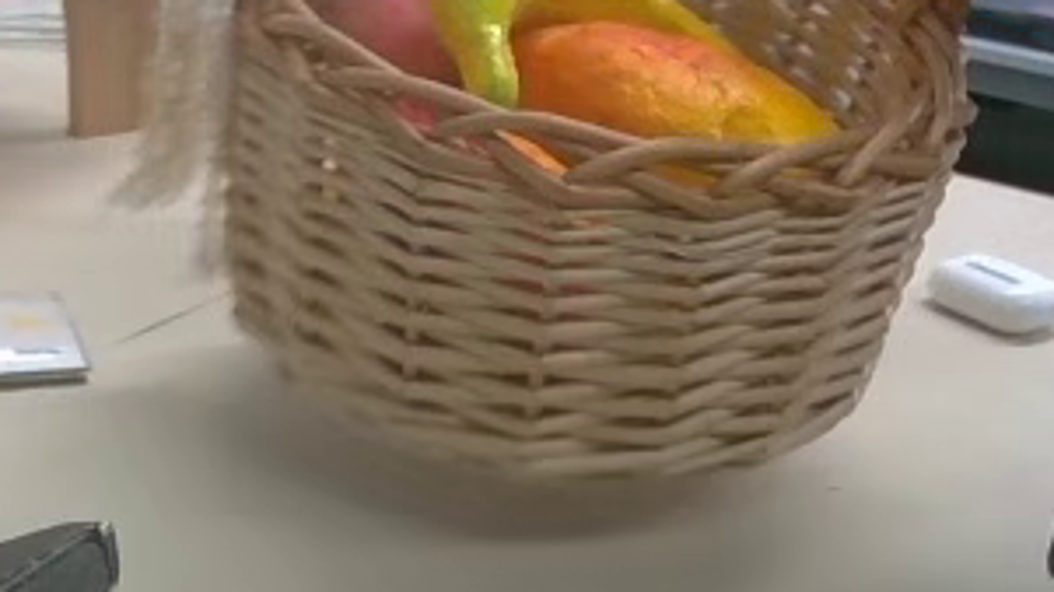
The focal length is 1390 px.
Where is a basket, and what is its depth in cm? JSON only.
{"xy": [505, 317], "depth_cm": 32.8}
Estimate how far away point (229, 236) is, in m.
0.379
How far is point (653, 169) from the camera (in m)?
0.309
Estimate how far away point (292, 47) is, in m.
0.325
